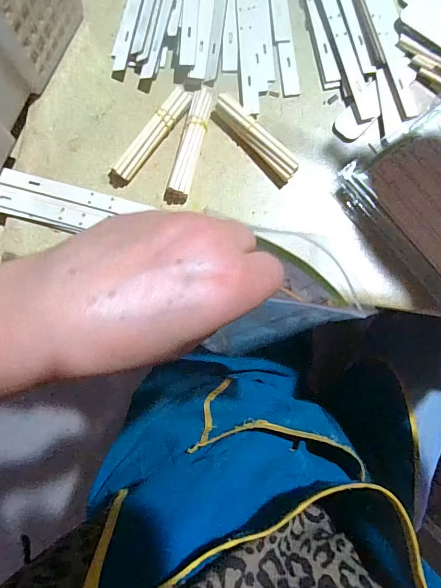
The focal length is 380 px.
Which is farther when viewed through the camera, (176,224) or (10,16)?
(10,16)

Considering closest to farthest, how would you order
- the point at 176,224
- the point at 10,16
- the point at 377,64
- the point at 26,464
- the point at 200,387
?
1. the point at 176,224
2. the point at 10,16
3. the point at 377,64
4. the point at 200,387
5. the point at 26,464

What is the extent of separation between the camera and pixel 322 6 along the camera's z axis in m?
0.376

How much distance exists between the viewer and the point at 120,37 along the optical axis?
37.5cm

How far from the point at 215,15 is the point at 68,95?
16.5cm

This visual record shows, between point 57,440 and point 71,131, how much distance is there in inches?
37.77

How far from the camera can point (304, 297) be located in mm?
314

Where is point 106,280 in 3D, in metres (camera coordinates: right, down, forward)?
(-0.048, -0.006, 0.161)

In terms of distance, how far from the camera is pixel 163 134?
0.363 m

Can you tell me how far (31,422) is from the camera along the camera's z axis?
3.505 feet

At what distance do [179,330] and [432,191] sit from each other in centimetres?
28.5

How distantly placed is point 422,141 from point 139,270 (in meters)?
0.308

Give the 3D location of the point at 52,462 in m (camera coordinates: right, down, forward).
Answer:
(-0.468, 0.467, 1.061)

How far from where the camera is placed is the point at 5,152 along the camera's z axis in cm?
35.7

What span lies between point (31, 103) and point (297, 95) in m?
0.260

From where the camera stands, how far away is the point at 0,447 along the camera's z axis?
1039 millimetres

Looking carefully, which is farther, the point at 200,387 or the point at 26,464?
the point at 26,464

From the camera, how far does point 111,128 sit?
37.7cm

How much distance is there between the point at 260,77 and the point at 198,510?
1.280ft

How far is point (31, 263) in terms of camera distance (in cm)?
16.5

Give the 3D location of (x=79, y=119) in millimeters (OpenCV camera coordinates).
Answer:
(-138, -172, 375)

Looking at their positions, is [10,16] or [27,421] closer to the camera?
[10,16]

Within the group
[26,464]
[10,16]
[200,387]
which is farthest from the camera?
[26,464]
